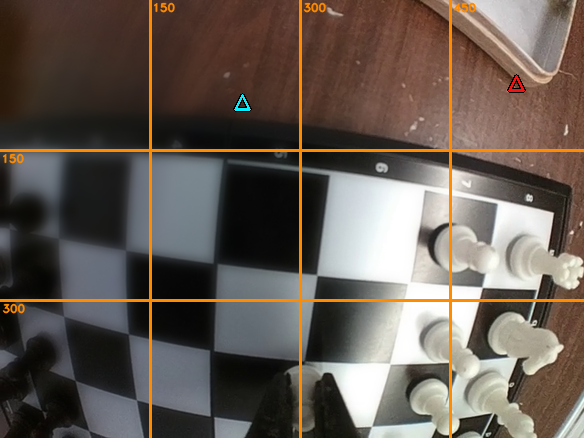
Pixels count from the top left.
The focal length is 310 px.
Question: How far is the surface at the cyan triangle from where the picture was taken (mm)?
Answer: Approximately 104 mm.

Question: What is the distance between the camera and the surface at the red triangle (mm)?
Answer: Maybe 106 mm.

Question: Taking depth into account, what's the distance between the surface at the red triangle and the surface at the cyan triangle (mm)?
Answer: Roughly 122 mm.

